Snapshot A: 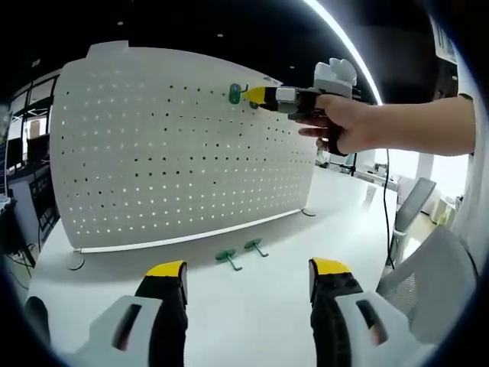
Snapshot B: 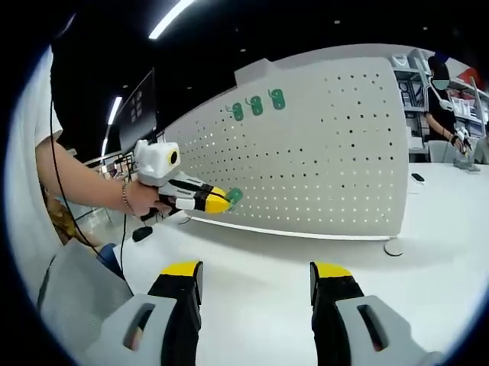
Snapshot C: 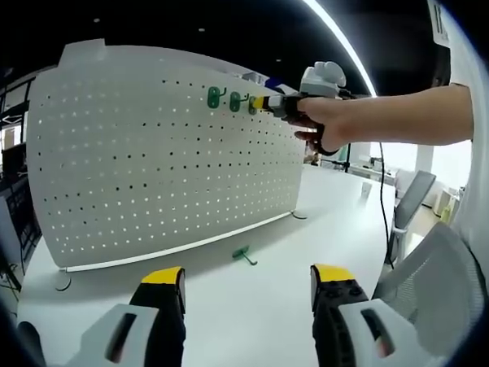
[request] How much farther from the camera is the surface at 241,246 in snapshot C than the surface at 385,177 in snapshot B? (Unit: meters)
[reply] 0.154m
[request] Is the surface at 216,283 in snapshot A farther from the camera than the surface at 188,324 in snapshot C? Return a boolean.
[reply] true
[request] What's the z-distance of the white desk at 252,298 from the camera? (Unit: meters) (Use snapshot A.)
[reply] 0.209m
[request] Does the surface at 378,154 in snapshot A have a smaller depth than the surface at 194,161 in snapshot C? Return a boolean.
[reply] false
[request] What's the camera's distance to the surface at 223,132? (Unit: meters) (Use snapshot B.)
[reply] 0.391m
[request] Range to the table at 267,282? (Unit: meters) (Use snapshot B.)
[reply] 0.255m
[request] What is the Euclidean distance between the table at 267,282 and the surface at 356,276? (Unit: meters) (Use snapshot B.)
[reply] 0.162m
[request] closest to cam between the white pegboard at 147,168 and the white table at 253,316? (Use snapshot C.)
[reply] the white table
